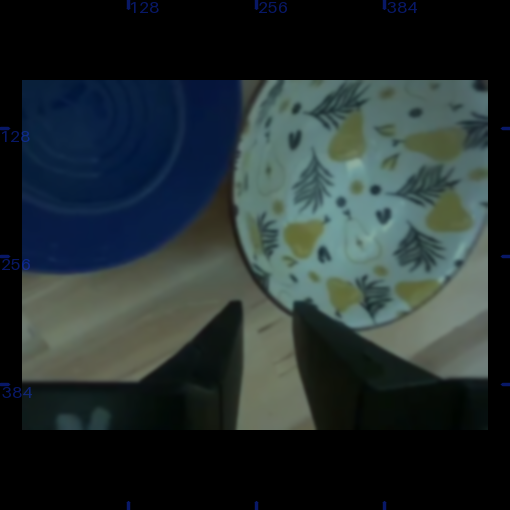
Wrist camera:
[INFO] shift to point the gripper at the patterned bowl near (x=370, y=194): right: 6.0 centimeters and up: 2.7 centimeters
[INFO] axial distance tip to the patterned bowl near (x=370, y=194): 7.3 centimeters
